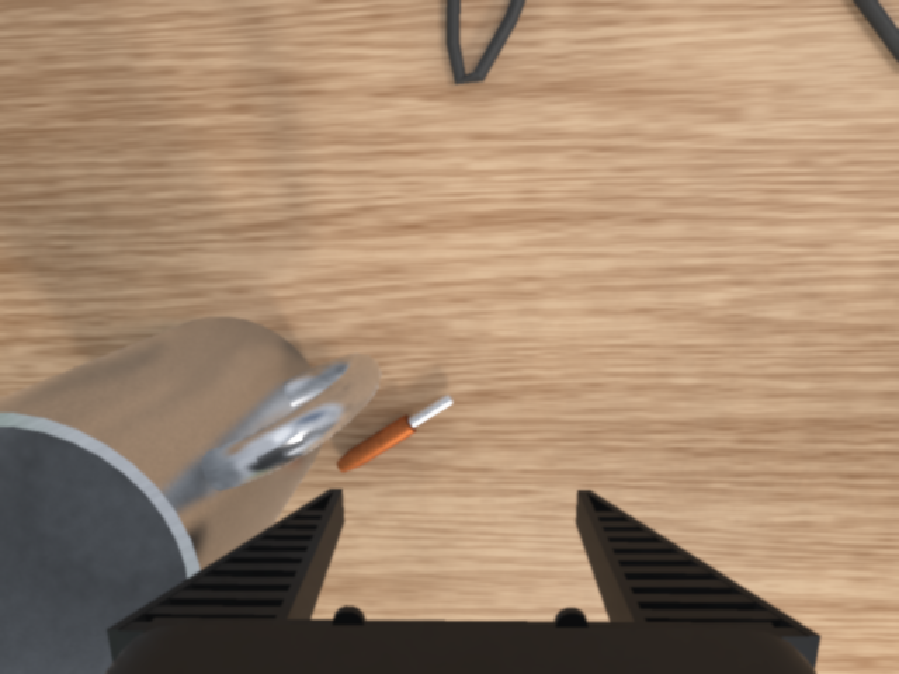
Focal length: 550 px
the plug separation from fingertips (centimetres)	6.2
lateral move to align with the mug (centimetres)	6.3 left
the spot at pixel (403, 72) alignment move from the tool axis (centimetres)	1.8 left / 11.6 up
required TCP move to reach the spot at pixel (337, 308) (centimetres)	4.3 left / 3.9 up / 6.5 forward
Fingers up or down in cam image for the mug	up
